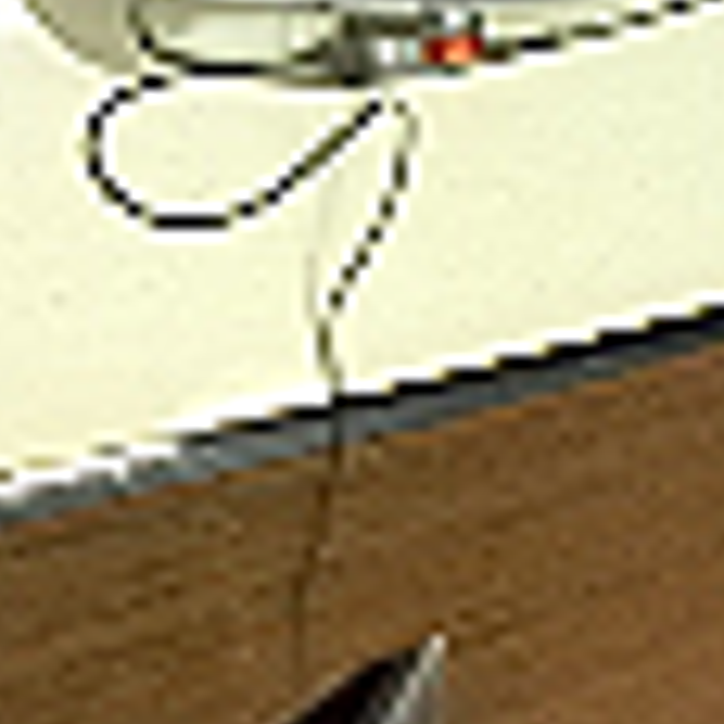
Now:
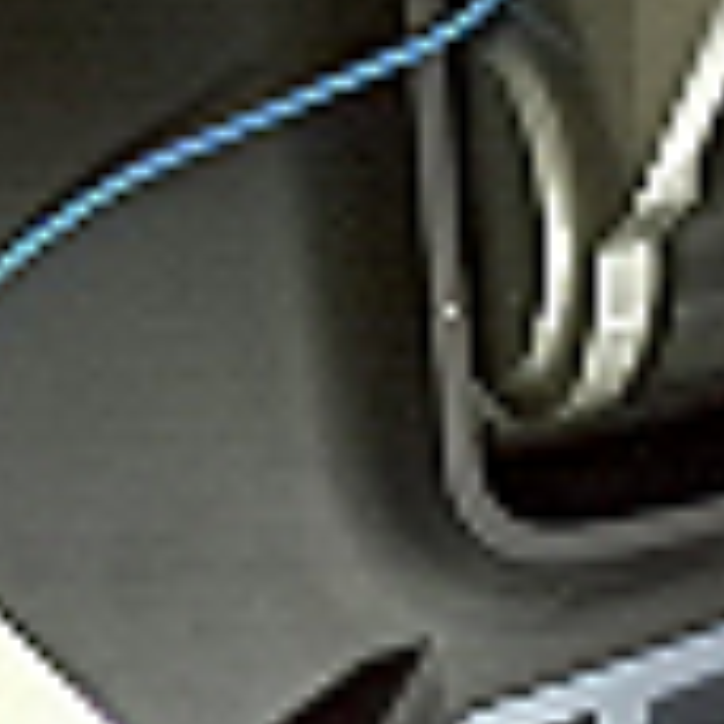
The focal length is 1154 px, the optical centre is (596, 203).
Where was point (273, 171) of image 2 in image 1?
out of view
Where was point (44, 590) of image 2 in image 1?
out of view
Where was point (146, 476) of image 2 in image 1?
out of view
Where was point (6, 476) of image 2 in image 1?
out of view
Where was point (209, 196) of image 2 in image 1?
out of view
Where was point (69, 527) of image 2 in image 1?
out of view
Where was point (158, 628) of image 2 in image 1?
out of view
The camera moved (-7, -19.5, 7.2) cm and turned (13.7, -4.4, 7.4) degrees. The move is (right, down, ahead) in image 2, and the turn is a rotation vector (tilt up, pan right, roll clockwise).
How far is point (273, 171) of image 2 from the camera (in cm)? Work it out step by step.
Same point in image 1: out of view, so can't triangulate
Estimated depth ≈ 32.8 cm
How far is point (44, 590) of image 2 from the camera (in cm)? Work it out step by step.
Same point in image 1: out of view, so can't triangulate
Estimated depth ≈ 30.5 cm
